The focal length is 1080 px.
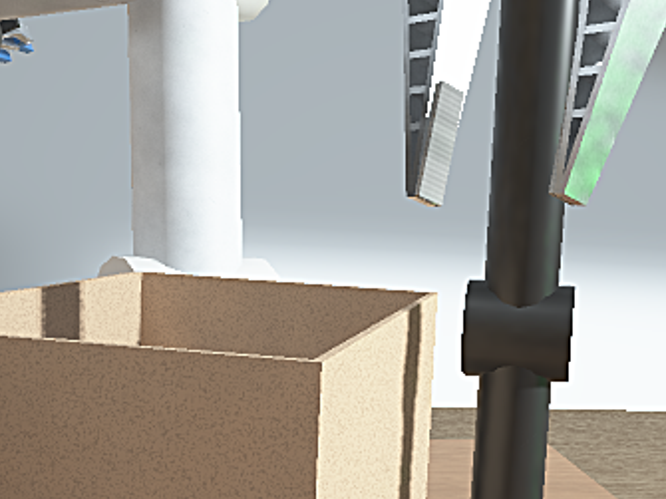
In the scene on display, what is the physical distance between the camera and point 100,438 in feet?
1.339

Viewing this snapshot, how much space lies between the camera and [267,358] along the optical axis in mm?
391

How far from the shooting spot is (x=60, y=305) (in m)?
0.614

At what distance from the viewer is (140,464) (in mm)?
405

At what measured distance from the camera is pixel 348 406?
43.6cm
